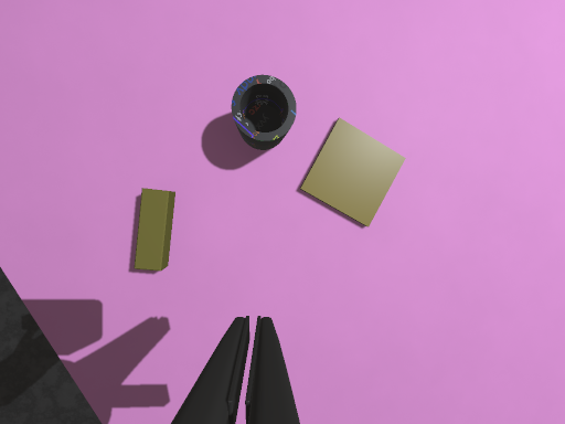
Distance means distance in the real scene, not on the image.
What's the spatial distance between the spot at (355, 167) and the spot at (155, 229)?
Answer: 14.5 centimetres.
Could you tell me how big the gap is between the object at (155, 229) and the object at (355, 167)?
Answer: 8.8 centimetres.
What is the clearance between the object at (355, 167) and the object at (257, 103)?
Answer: 2.8 centimetres.
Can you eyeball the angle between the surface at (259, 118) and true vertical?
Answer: 90 degrees.
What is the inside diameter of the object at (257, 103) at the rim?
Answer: 2.8 centimetres.
